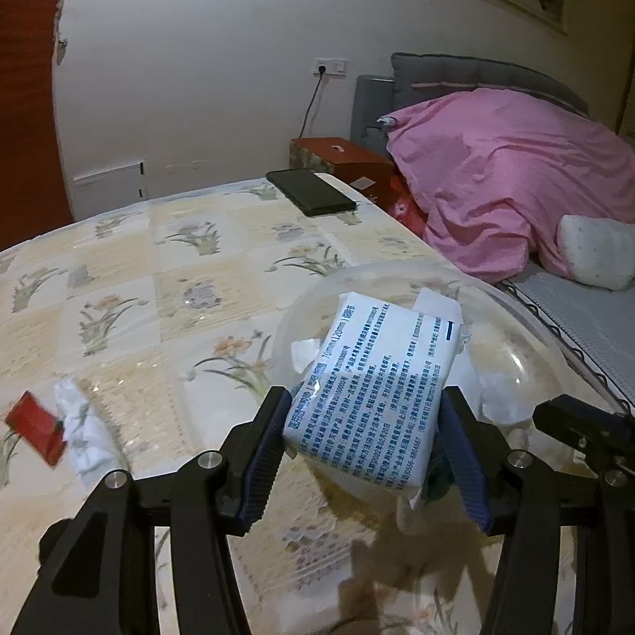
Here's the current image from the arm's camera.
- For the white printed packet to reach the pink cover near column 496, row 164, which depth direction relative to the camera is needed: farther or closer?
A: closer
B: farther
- B
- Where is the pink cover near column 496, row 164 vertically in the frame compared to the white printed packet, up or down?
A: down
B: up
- B
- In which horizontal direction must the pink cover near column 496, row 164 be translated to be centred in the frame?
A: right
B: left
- B
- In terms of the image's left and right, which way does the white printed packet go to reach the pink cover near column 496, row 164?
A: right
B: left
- A
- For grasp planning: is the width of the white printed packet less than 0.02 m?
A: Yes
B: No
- B
